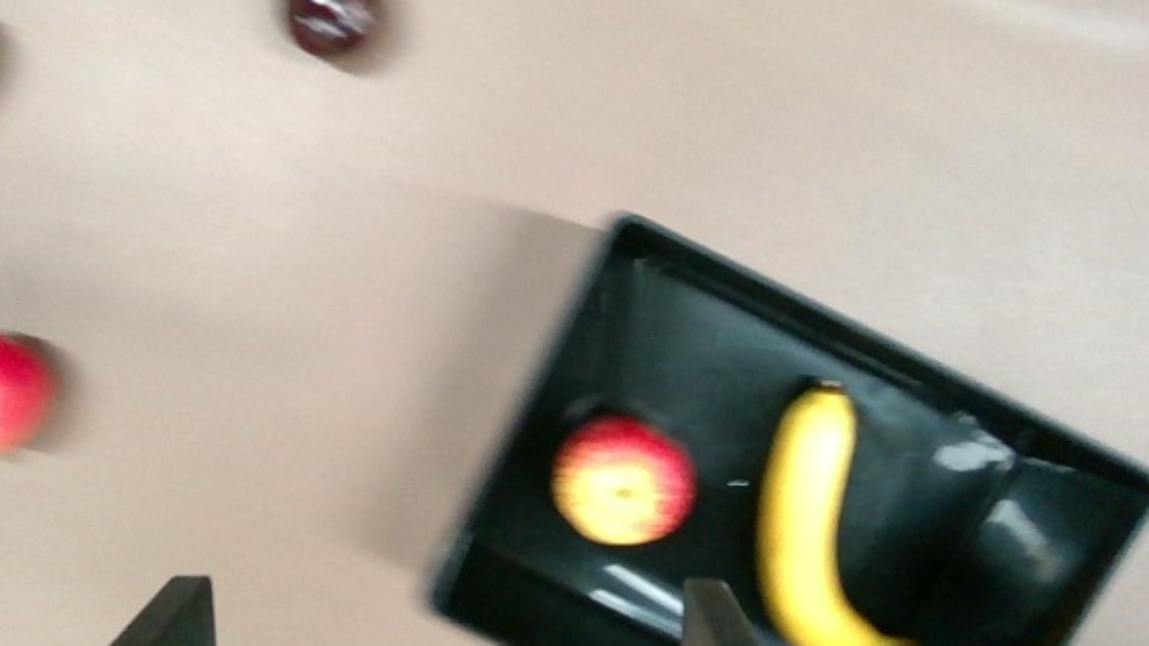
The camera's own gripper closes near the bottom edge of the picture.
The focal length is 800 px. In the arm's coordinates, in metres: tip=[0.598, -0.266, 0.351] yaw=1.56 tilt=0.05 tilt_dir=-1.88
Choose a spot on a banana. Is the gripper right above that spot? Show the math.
Banana: pixel (808, 465)
Going straight down, the gripper lands at: (508, 374)
Gap right in the picture ~ 0.182 m
Gap up in the picture ~ -0.054 m
Picture right, in the arm's axes = (cos(yaw), sin(yaw)) = (cos(1.56), sin(1.56)) = (0.011, 1.000)
Picture up, in the arm's axes = (-sin(yaw), cos(yaw)) = (-1.000, 0.011)
Move = gap right * picture right + gap up * picture up = 0.182 * (0.011, 1.000) + (-0.054) * (-1.000, 0.011) = (0.056, 0.181) m
Target = tip + move = (0.598, -0.266) + (0.056, 0.181) = (0.654, -0.085) m
Length of the move = sqrt(0.056**2 + 0.181**2) = 0.189 m
Lined up (within 0.02 m)? 0.189 >= 0.02, so no
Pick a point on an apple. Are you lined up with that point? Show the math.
Apple: pixel (621, 480)
Going straight down, the gripper lands at: (508, 374)
Gap right in the picture ~ 0.066 m
Gap up in the picture ~ -0.052 m
Picture right, in the arm's axes = (cos(yaw), sin(yaw)) = (cos(1.56), sin(1.56)) = (0.011, 1.000)
Picture up, in the arm's axes = (-sin(yaw), cos(yaw)) = (-1.000, 0.011)
Move = gap right * picture right + gap up * picture up = 0.066 * (0.011, 1.000) + (-0.052) * (-1.000, 0.011) = (0.053, 0.065) m
Target = tip + move = (0.598, -0.266) + (0.053, 0.065) = (0.651, -0.201) m
Length of the move = sqrt(0.053**2 + 0.065**2) = 0.084 m
Lined up (within 0.02 m)? 0.084 >= 0.02, so no
